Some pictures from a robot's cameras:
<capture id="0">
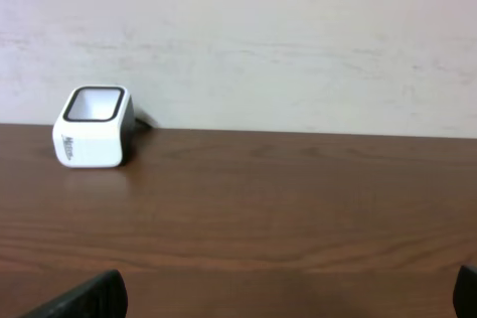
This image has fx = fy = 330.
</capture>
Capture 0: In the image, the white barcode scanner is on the left.
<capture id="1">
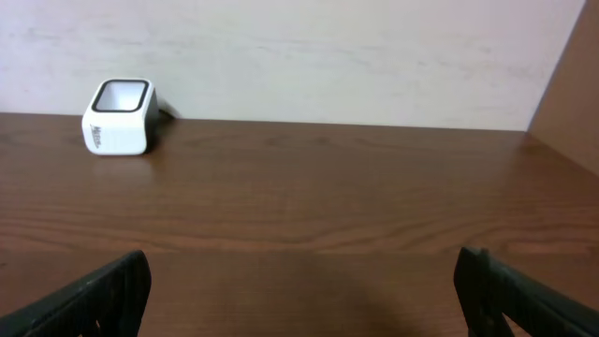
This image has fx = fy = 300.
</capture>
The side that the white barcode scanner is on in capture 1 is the left.
